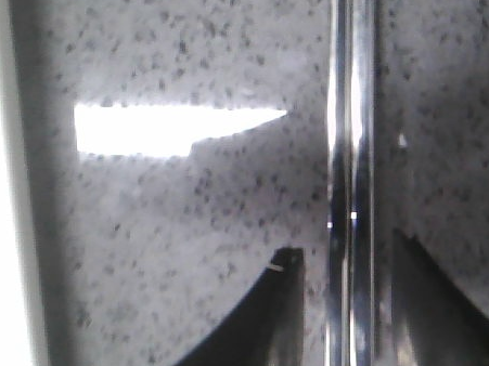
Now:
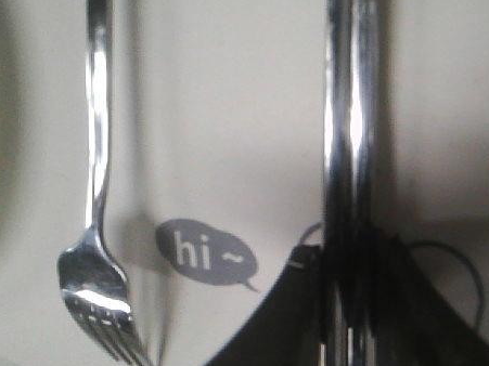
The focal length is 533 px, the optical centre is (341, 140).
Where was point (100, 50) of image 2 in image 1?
out of view
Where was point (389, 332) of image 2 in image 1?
on the gripper
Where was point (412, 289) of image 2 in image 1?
on the gripper
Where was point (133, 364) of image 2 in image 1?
out of view
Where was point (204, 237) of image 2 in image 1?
out of view
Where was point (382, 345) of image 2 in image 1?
on the gripper
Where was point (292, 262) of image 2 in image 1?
on the gripper
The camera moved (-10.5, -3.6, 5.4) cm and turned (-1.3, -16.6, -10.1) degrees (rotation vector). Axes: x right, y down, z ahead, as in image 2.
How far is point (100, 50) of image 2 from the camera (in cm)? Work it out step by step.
Same point in image 1: out of view, so can't triangulate
Depth ≈ 14.3 cm
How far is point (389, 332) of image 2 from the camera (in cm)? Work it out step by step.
Same point in image 1: it moves with the camera, so can't triangulate
Depth ≈ 9.9 cm
